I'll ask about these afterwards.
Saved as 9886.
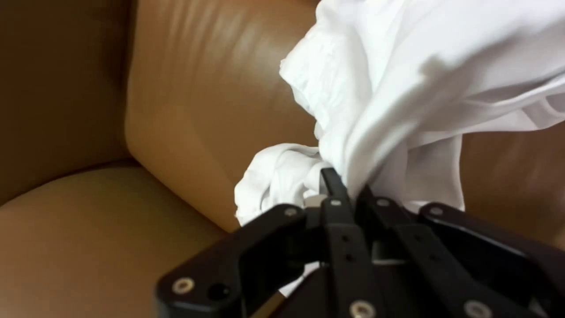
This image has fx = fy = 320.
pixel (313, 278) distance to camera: 4 in
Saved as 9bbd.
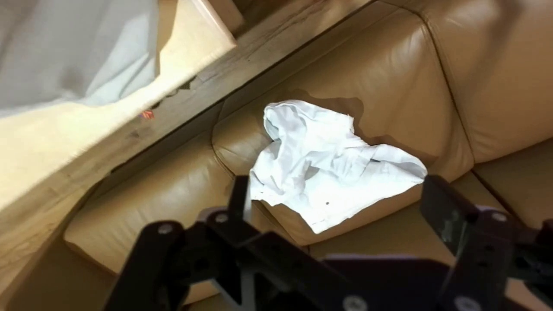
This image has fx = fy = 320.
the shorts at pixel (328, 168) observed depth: 31 in
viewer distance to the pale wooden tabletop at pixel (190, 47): 27 in
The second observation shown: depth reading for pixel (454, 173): 35 in
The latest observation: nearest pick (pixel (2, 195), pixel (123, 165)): pixel (2, 195)
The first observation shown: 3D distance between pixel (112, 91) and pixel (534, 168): 30 in
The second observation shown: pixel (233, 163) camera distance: 33 in
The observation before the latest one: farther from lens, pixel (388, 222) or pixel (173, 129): pixel (173, 129)
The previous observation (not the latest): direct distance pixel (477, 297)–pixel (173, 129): 27 in
